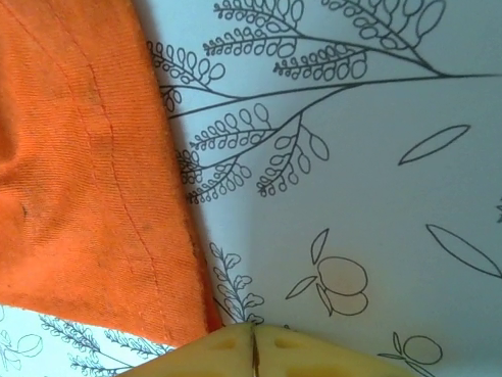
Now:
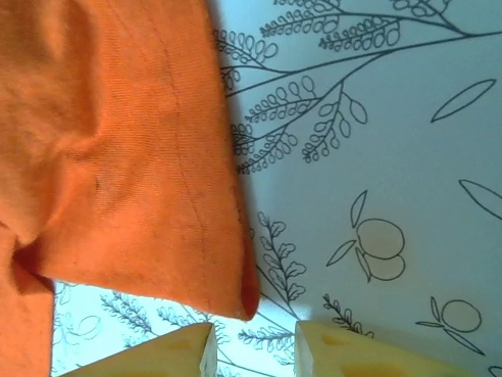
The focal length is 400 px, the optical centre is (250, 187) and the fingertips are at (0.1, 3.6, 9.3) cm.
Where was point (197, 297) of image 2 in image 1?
[155, 330]
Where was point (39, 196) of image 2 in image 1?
out of view
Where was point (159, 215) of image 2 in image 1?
[102, 244]
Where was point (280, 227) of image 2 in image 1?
[234, 259]
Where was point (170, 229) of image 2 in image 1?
[116, 260]
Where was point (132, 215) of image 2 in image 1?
[69, 242]
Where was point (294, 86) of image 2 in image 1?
[245, 114]
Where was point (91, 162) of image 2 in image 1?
[13, 188]
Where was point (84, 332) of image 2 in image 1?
[24, 350]
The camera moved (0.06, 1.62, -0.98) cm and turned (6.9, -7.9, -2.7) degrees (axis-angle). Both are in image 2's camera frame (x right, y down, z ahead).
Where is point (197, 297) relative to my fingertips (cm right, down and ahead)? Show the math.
In image 1: (155, 330)
Lens distortion: small
Corrected for the turn = (155, 330) rotated by (-6.9, 7.9, 2.7) degrees = (201, 379)
Shift in y = 379 - 297 = 82 px
Pixels from centre = 379 - 187 = 192 px
Depth = (focal length · move down - pixels from centre · move ahead) / shift = (400 · 1.62 - 192 · (-0.98)) / 82 = (648 - (-188.16)) / 82 = 836.16 / 82 = 10.2 cm
Right of the camera = (x - centre x) · depth / focal length = (197 - 250) · 10.2 / 400 = -1.4 cm
Down from the camera = (y - centre y) · depth / focal length = (297 - 187) · 10.2 / 400 = 2.8 cm
From the fingertips = (right, down, depth) - fingertips = (-1.4, 2.8, 10.2) - (0.1, 3.6, 9.3) = (-1.5, -0.8, 0.9) cm
Between the fingers? maybe
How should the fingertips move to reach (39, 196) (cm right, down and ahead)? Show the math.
In image 1: out of view, so can't triangulate
Estimated depth ≈ 11.5 cm
Right of the camera = (x - centre x) · depth / focal length = (39 - 250) · 11.5 / 400 = -6.1 cm
Down from the camera = (y - centre y) · depth / focal length = (196 - 187) · 11.5 / 400 = 0.3 cm
From the fingertips = (right, down, depth) - fingertips = (-6.1, 0.3, 11.5) - (0.1, 3.6, 9.3) = (-6.2, -3.3, 2.2) cm
Between the fingers? no
